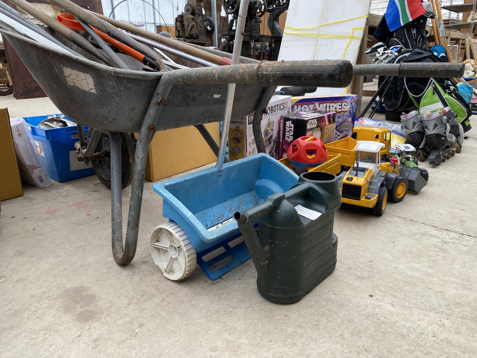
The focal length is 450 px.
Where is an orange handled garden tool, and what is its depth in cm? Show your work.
Location: (107, 39)
Opposite edges: (58, 15), (157, 66)
Size in the image = √((157 - 58)² + (66 - 15)²) = 111 px
Actual size ≈ 39.8 cm
Distance from the camera = focal length · actual size / size in the image = 450 · 39.8 / 111 = 161.4 cm
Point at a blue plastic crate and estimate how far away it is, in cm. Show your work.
Location: (59, 150)
Opposite edges: (33, 117), (79, 177)
Size in the image = √((79 - 33)² + (177 - 117)²) = 76 px
Actual size ≈ 37.2 cm
Distance from the camera = focal length · actual size / size in the image = 450 · 37.2 / 76 = 220.3 cm
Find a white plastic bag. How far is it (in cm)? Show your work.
Location: (28, 155)
Opposite edges: (14, 118), (39, 187)
Size in the image = √((39 - 14)² + (187 - 118)²) = 73 px
Actual size ≈ 34.3 cm
Distance from the camera = focal length · actual size / size in the image = 450 · 34.3 / 73 = 211.4 cm
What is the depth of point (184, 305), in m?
1.378
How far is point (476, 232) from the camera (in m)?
1.721
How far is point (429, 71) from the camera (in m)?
1.219
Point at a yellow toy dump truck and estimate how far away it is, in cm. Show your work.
Location: (348, 150)
Opposite edges: (292, 169), (390, 132)
Size in the image = √((390 - 292)² + (169 - 132)²) = 105 px
Actual size ≈ 51.7 cm
Distance from the camera = focal length · actual size / size in the image = 450 · 51.7 / 105 = 221.6 cm
